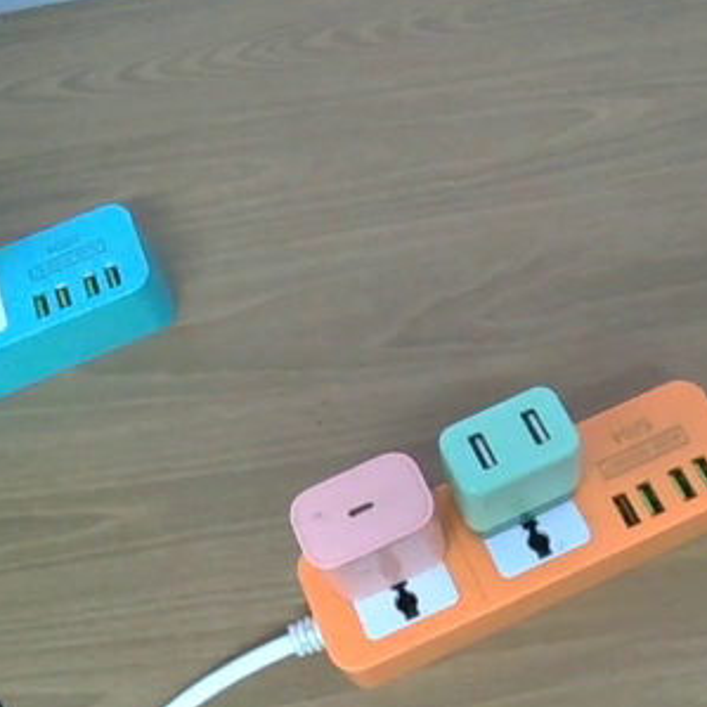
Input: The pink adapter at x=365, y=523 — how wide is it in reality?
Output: The real width of the pink adapter at x=365, y=523 is roughly 4.2 centimeters.
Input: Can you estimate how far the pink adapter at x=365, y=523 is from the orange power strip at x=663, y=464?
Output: The orange power strip at x=663, y=464 and the pink adapter at x=365, y=523 sit about 10.9 centimeters from each other.
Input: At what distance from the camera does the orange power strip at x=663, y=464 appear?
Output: The range from the camera to the orange power strip at x=663, y=464 is 32.1 centimeters.
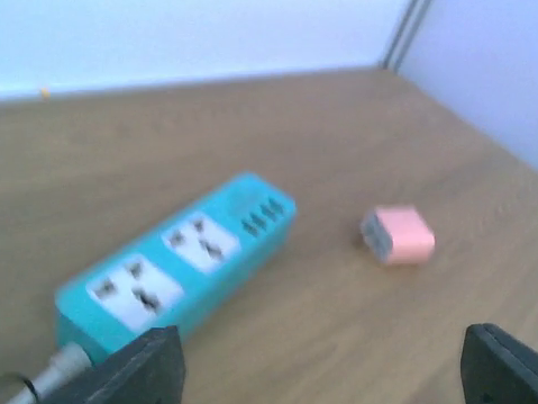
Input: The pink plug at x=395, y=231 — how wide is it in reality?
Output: The real width of the pink plug at x=395, y=231 is roughly 5.5 centimeters.
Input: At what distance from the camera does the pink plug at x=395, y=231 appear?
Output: The range from the camera to the pink plug at x=395, y=231 is 33.7 centimeters.
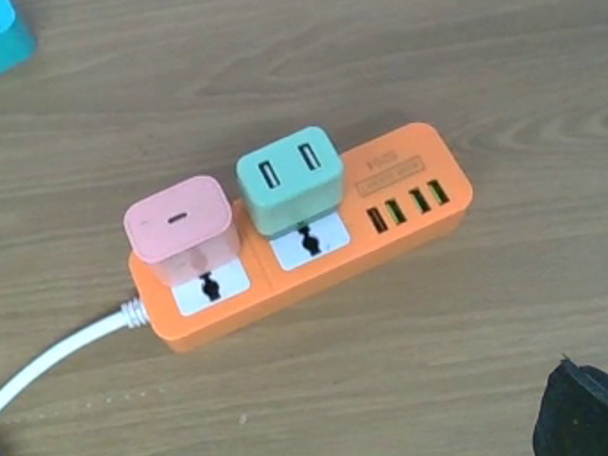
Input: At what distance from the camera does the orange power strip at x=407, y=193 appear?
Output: The range from the camera to the orange power strip at x=407, y=193 is 31.8 centimeters.
